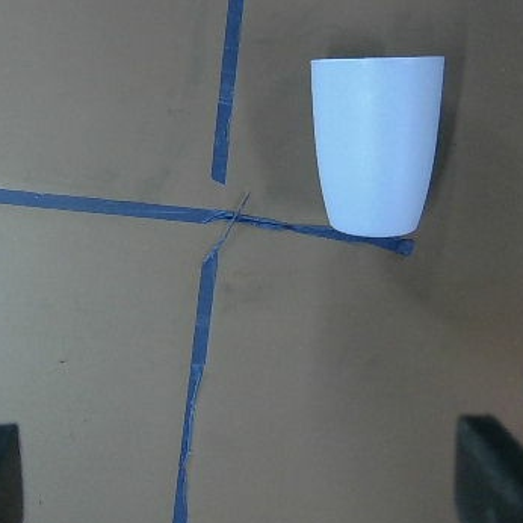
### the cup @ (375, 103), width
0.068 m

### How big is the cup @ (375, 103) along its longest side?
0.105 m

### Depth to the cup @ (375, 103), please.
0.399 m

